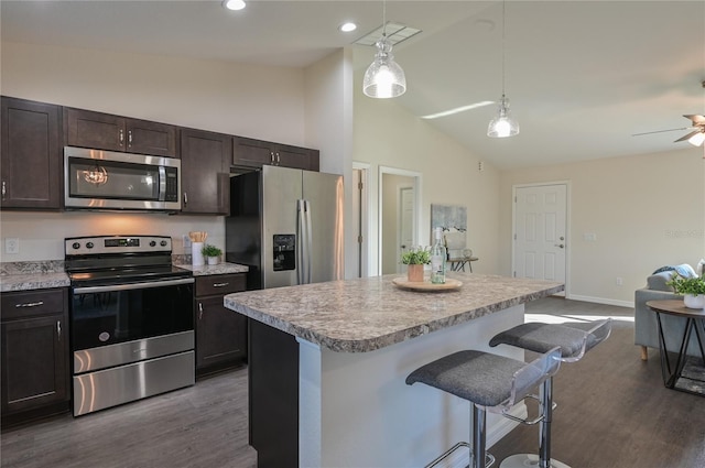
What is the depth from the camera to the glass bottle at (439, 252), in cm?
195.8
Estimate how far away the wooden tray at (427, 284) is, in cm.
185.1
